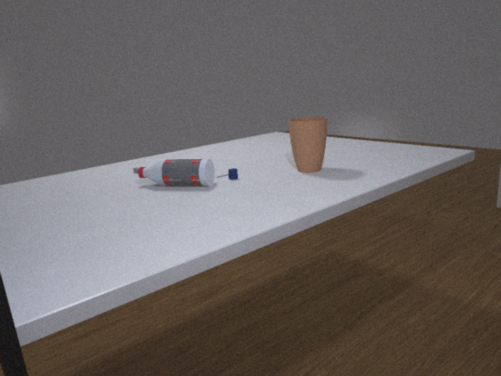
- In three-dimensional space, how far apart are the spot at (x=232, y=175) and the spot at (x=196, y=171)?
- Roughly 11 cm.
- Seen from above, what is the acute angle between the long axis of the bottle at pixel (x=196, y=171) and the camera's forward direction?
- Roughly 73 deg.
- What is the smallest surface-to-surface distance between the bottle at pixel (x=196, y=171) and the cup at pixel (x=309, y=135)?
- Roughly 21 cm.
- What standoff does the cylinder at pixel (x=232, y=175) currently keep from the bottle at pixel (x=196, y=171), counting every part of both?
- Roughly 4 cm.
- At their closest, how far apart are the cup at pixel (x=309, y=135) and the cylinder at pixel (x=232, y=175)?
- Roughly 15 cm.
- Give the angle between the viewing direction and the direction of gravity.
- Roughly 74 deg.
